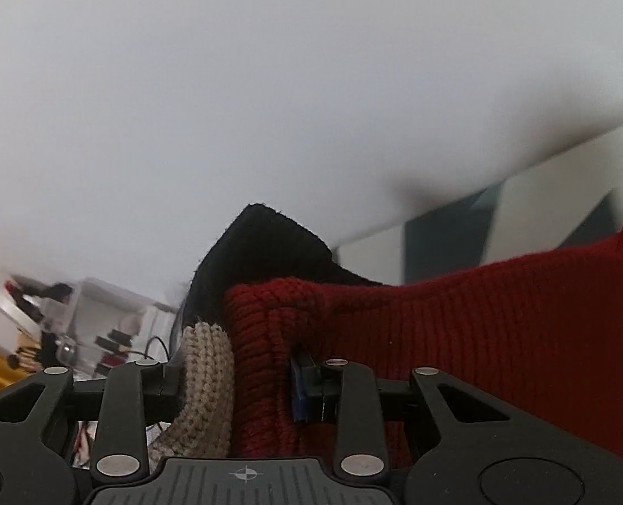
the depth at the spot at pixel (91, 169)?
Somewhere near 36.1cm.

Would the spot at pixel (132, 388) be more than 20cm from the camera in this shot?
no

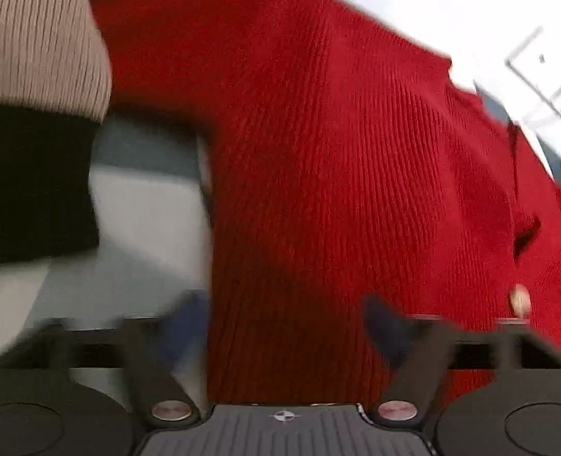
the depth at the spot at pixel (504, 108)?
Somewhere near 53.2cm.

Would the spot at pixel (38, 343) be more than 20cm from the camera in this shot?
no

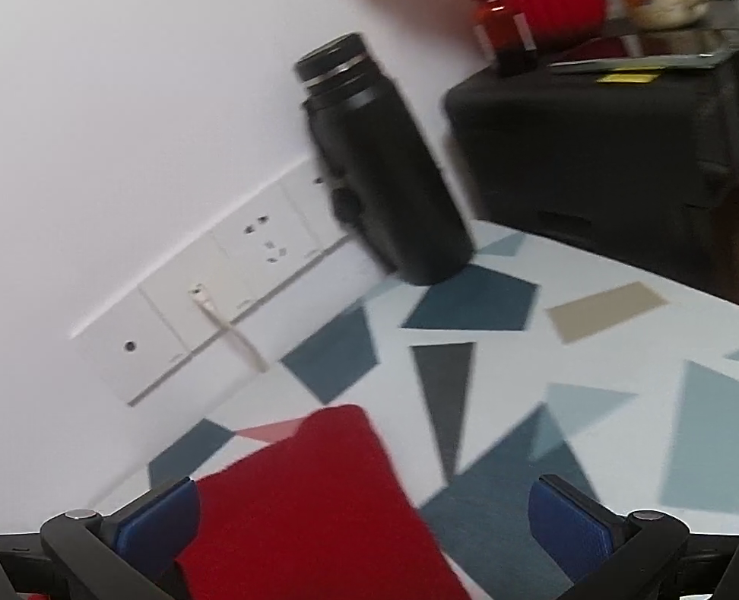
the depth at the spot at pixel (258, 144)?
Somewhere near 52.7cm.

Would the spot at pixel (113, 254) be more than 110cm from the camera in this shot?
no

